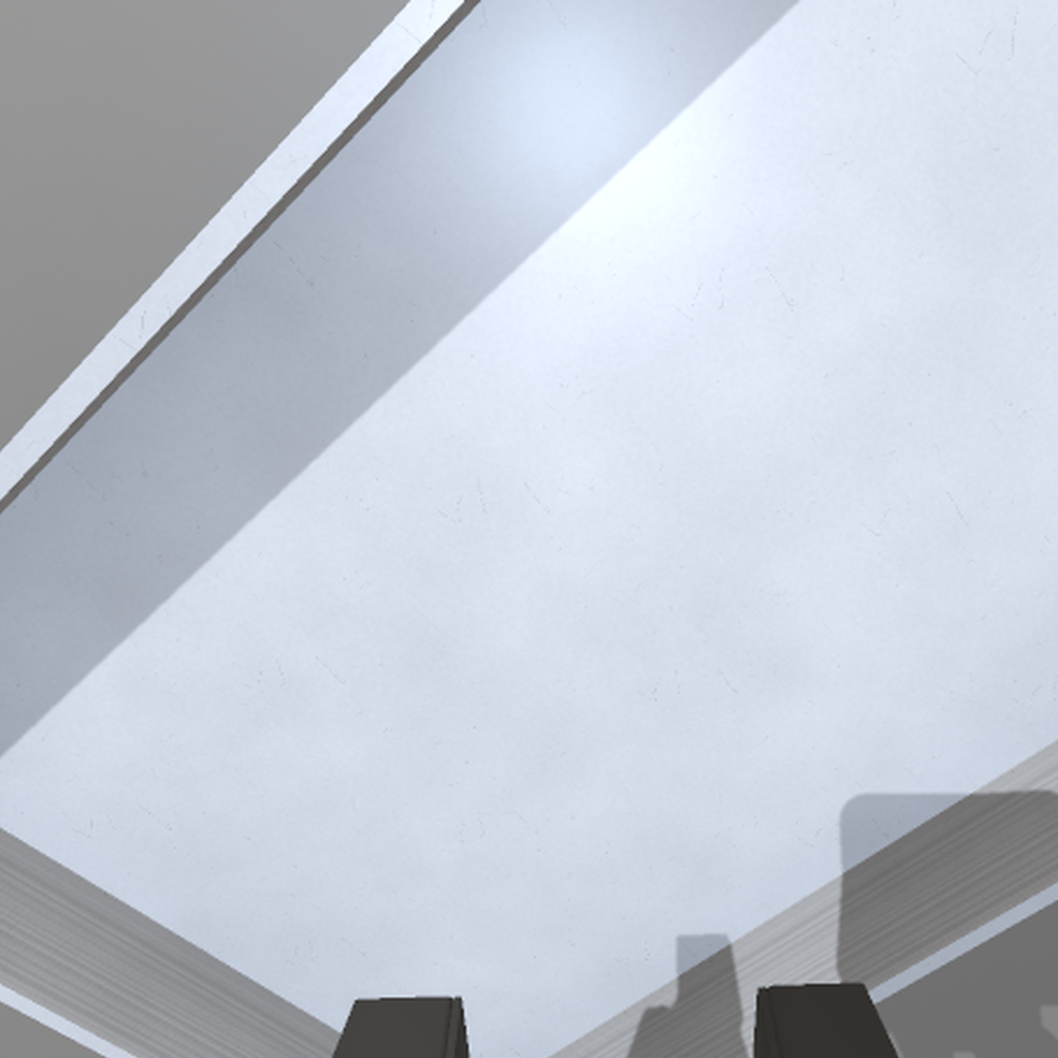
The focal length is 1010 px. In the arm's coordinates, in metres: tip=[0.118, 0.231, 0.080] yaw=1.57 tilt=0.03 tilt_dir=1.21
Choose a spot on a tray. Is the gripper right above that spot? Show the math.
Tray: pixel (639, 539)
Going straight down, the gripper lands at: (583, 562)
Gap right in the picture ≈ 0.010 m
Gap up in the picture ≈ 0.004 m
Picture right, in the arm's axes = (cos(yaw), sin(yaw)) = (cos(1.57), sin(1.57)) = (0.001, 1.000)
Picture up, in the arm's axes = (-sin(yaw), cos(yaw)) = (-1.000, 0.001)
Move = gap right × picture right + gap up × picture up = 0.010 × (0.001, 1.000) + 0.004 × (-1.000, 0.001) = (-0.004, 0.010) m
New position = tip + move = (0.118, 0.231) + (-0.004, 0.010) = (0.114, 0.241) m
Distance to move = √((-0.004)² + 0.010²) = 0.011 m
Lined up (within 0.02 m)? 0.011 < 0.02, so yes
